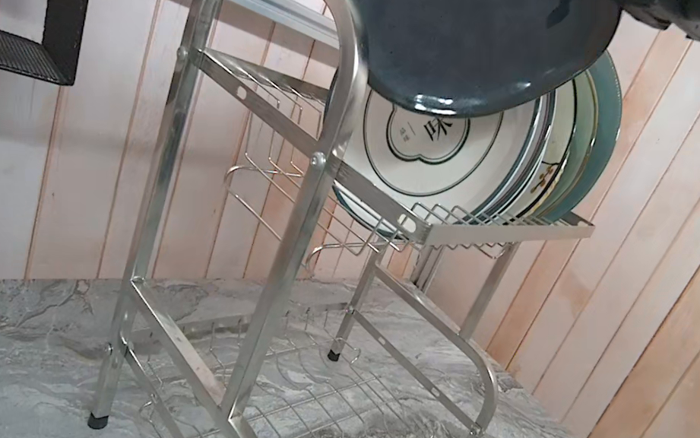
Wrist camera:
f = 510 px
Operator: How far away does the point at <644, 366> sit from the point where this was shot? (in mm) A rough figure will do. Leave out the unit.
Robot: 779
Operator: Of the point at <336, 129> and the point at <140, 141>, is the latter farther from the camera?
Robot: yes
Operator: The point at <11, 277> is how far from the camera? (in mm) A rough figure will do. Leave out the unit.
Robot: 655
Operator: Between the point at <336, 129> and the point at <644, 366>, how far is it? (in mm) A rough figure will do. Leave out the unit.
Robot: 752
